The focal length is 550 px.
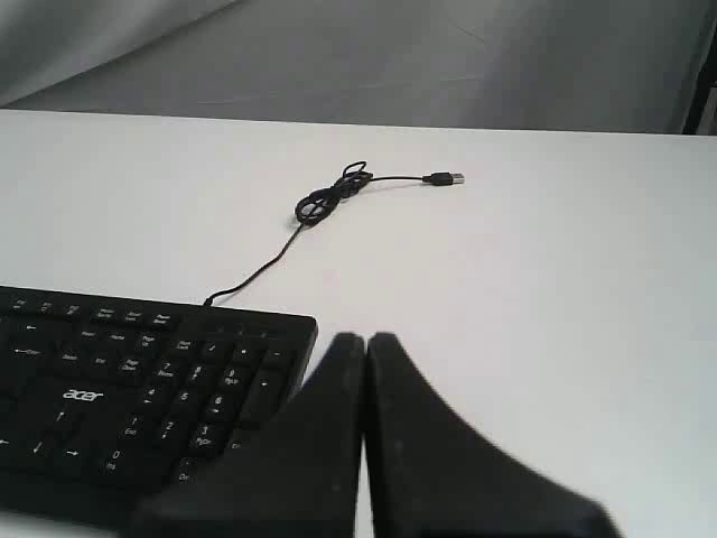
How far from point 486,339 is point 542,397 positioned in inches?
1.97

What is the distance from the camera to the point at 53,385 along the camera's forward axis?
313mm

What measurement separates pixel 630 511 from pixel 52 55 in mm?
1042

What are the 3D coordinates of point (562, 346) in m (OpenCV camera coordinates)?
(0.124, 0.061, 0.337)

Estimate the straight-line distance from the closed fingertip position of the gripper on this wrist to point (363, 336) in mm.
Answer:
231

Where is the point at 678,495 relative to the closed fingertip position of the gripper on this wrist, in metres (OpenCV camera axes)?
(0.148, 0.083, 0.140)

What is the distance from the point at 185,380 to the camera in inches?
12.20

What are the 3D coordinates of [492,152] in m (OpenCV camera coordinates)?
(0.129, -0.090, 0.534)

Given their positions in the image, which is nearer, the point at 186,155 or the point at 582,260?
the point at 582,260

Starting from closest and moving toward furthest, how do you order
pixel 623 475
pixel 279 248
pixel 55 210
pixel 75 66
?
pixel 623 475
pixel 279 248
pixel 55 210
pixel 75 66

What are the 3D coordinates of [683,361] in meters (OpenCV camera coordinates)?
(0.189, 0.067, 0.323)

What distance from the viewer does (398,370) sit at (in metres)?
0.097

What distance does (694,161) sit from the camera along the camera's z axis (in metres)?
0.502

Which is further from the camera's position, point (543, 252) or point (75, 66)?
point (75, 66)

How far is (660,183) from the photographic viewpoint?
18.79 inches

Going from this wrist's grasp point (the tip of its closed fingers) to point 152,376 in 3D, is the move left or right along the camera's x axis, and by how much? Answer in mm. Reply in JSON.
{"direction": "left", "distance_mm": 118}

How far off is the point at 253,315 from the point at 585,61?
669 mm

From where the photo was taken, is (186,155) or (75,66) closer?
(186,155)

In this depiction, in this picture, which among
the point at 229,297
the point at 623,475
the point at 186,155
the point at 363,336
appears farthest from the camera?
the point at 186,155

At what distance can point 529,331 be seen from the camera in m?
0.348

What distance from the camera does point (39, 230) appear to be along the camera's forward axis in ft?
1.519

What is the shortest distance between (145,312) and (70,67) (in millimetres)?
776

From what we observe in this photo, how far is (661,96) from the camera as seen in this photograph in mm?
799

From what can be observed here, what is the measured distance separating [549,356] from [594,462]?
0.226ft

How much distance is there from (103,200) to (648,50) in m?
0.722

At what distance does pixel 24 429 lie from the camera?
0.954 ft

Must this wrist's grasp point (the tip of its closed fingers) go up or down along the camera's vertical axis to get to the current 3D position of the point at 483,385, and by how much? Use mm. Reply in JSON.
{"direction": "down", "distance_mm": 46}
